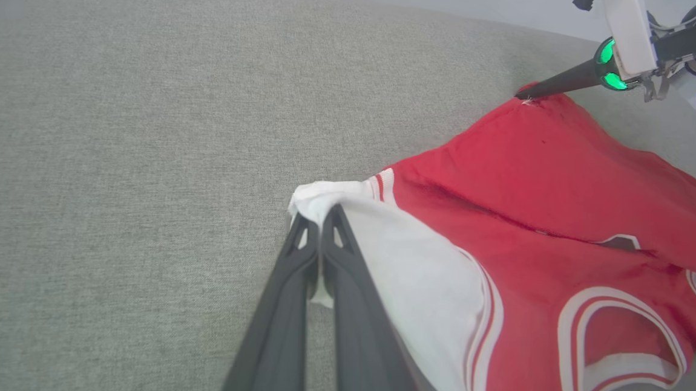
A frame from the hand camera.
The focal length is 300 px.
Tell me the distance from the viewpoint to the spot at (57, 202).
about 7 in
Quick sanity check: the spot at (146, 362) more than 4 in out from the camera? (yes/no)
yes
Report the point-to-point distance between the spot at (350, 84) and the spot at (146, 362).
about 10 in
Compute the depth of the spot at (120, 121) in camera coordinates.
about 8 in
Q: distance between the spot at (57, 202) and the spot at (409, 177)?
about 10 in
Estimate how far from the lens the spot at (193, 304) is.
about 6 in
